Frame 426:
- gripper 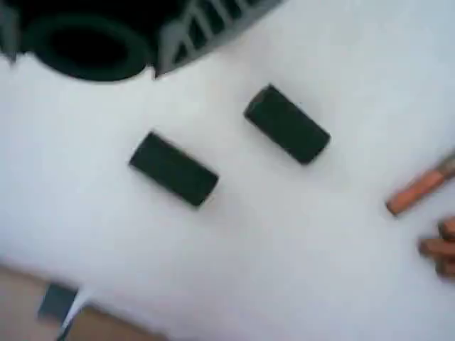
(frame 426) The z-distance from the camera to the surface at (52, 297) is 29 centimetres.
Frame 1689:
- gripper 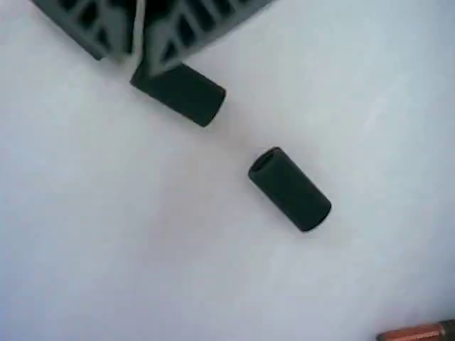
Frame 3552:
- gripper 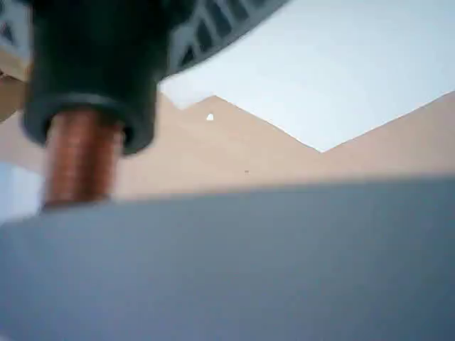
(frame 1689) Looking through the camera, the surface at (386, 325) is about 25 centimetres away.
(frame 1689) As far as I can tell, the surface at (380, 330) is 25 centimetres from the camera.
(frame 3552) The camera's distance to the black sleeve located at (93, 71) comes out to 11 centimetres.
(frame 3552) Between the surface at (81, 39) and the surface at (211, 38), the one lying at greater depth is the surface at (211, 38).
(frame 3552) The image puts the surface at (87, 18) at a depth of 12 centimetres.
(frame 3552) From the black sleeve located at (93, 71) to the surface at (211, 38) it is 5 centimetres.
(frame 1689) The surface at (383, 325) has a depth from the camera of 25 centimetres.
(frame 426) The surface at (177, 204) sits 31 centimetres from the camera.
